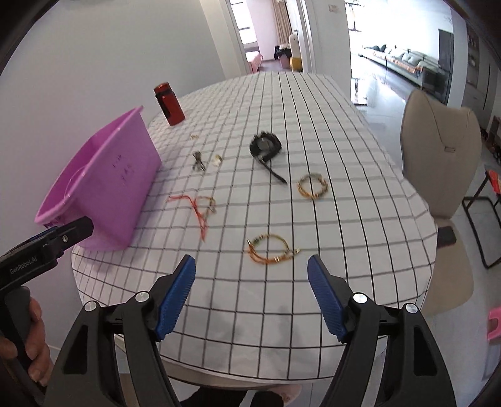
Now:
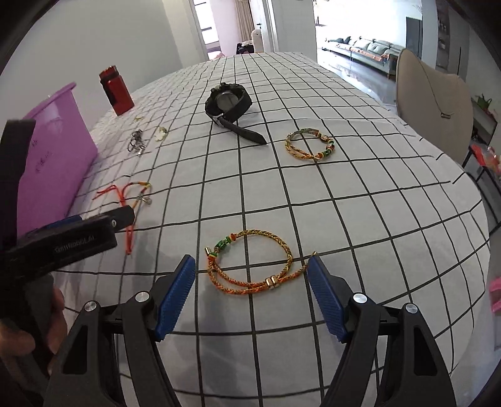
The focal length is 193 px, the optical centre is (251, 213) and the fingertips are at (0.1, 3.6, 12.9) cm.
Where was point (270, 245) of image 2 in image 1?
[279, 242]
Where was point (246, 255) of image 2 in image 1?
[267, 245]
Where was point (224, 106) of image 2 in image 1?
[263, 147]
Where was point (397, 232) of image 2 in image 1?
[348, 245]
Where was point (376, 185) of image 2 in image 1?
[346, 217]
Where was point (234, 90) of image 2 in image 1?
[270, 138]
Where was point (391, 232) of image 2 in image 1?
[345, 246]
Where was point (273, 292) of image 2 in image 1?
[277, 264]
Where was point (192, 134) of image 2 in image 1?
[240, 166]
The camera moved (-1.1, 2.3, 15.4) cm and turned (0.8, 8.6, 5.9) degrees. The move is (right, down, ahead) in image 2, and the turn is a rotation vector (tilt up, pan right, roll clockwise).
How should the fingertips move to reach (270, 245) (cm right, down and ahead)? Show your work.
In image 1: (279, 242)
Lens distortion: small
Corrected for the turn = (279, 242) rotated by (-0.8, -8.6, -5.9) degrees = (253, 243)
Parallax in x = 253 - 270 = -17 px
Pixels from centre = 253 - 251 = 2 px
Depth = (focal length × move right - pixels from centre × move ahead) / parallax = (193 × (-1.1) - 2 × 15.4) / (-17) = (-212.3 - 30.8) / (-17) = -243.1 / (-17) = 14.3 cm
Right of the camera = (x - centre x) × depth / focal length = (270 - 251) × 14.3 / 193 = 1.4 cm
Down from the camera = (y - centre y) × depth / focal length = (245 - 213) × 14.3 / 193 = 2.4 cm
From the fingertips = (right, down, depth) - fingertips = (1.4, 2.4, 14.3) - (0.1, 3.6, 12.9) = (1.3, -1.2, 1.4) cm
If I closed now, would that point be between the fingertips? no
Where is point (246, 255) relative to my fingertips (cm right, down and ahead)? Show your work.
In image 1: (267, 245)
Lens distortion: small
Corrected for the turn = (267, 245) rotated by (-0.8, -8.6, -5.9) degrees = (241, 247)
Parallax in y = 247 - 255 = -8 px, too small to triangulate
Estimated depth ≈ 13.8 cm
Right of the camera = (x - centre x) × depth / focal length = (246 - 251) × 13.8 / 193 = -0.4 cm
Down from the camera = (y - centre y) × depth / focal length = (255 - 213) × 13.8 / 193 = 3.0 cm
From the fingertips = (right, down, depth) - fingertips = (-0.4, 3.0, 13.8) - (0.1, 3.6, 12.9) = (-0.5, -0.6, 0.9) cm
If I closed now, would that point be between the fingertips? maybe
